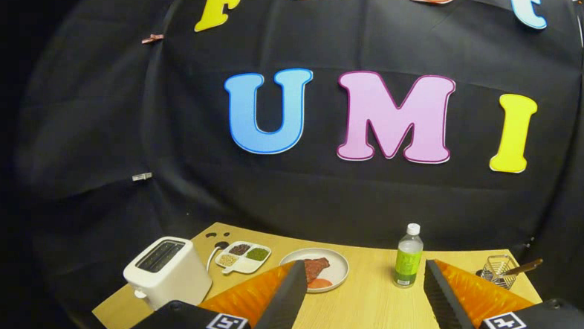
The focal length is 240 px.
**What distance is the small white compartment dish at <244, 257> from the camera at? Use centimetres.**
71.5 cm.

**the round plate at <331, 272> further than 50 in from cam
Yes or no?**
No.

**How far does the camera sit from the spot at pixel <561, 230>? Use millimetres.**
448 mm.

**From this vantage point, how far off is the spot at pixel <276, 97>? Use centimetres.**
79.5 cm.

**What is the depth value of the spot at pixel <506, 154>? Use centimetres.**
55.1 cm.

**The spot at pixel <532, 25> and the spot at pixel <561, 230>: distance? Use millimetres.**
928 mm.

